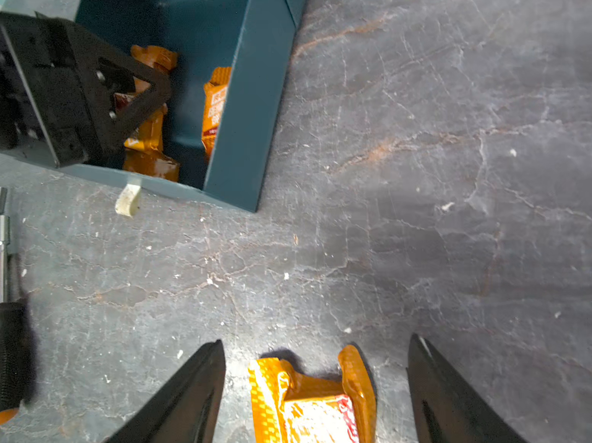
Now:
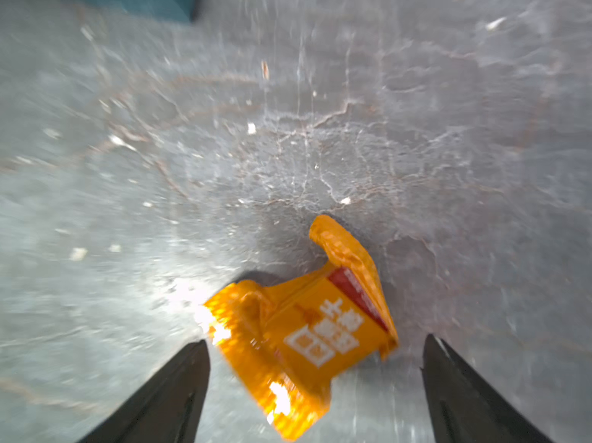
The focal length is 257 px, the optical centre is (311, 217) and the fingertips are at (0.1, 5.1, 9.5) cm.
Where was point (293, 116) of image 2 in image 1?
[312, 268]
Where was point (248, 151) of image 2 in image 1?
[283, 291]
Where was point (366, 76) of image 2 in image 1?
[359, 243]
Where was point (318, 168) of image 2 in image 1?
[328, 305]
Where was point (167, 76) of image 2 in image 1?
[240, 243]
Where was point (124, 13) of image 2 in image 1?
[221, 209]
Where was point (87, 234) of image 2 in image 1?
[186, 341]
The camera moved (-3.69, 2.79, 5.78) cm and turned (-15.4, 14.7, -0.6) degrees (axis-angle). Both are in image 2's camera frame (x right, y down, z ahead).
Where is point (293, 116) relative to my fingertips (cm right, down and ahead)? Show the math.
Match in image 1: (312, 268)
Lens distortion: small, but non-square pixels can throw off triangulation
Depth ≈ 11.7 cm
Right of the camera ≈ -0.8 cm
Down from the camera ≈ -4.3 cm
Offset = (right, down, depth) - fingertips = (-0.8, -4.3, 11.7) - (0.1, 5.1, 9.5) = (-0.9, -9.4, 2.2) cm
If I closed now, would that point be between the fingertips? no
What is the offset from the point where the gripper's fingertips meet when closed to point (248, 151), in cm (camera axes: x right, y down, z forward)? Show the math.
Match in image 1: (283, 291)
Lens distortion: small, but non-square pixels can throw off triangulation
Depth ≈ 11.9 cm
Right of the camera ≈ -2.9 cm
Down from the camera ≈ -2.8 cm
Offset = (right, down, depth) - fingertips = (-2.9, -2.8, 11.9) - (0.1, 5.1, 9.5) = (-3.0, -7.9, 2.4) cm
If I closed now, would that point be between the fingertips? no
